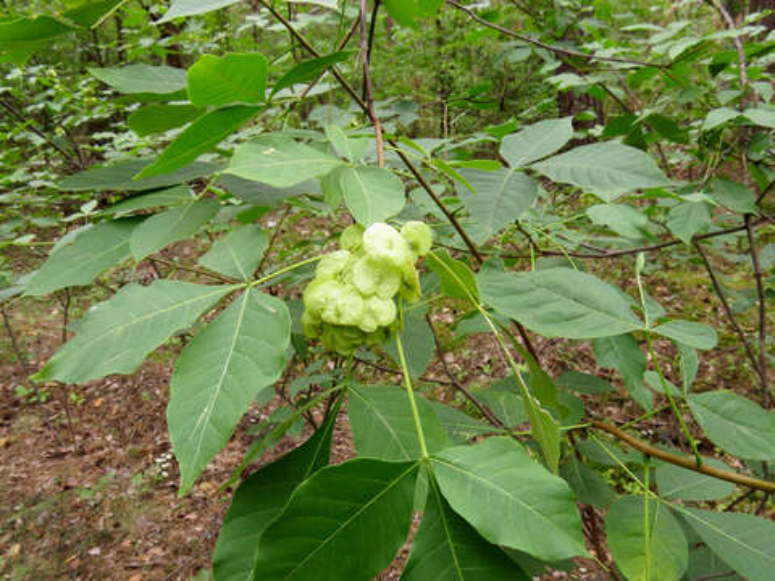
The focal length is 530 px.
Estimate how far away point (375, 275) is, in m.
0.247
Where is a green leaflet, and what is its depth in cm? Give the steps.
Position in the image: (225, 378)
Edges: (181, 493), (268, 296)
Apparent size = sqrt((268 - 181)^2 + (493 - 296)^2) = 215 px
Real size: about 9.2 cm
Depth = focal length * real size / apparent size = 530 * 9.2 / 215 = 22.7 cm
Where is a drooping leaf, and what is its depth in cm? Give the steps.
Position in the image: (129, 328)
Edges: (36, 378), (234, 286)
Apparent size = sqrt((234 - 36)^2 + (378 - 286)^2) = 218 px
Real size: about 10.1 cm
Depth = focal length * real size / apparent size = 530 * 10.1 / 218 = 24.6 cm
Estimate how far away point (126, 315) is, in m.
0.250
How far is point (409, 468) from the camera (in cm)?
22.9
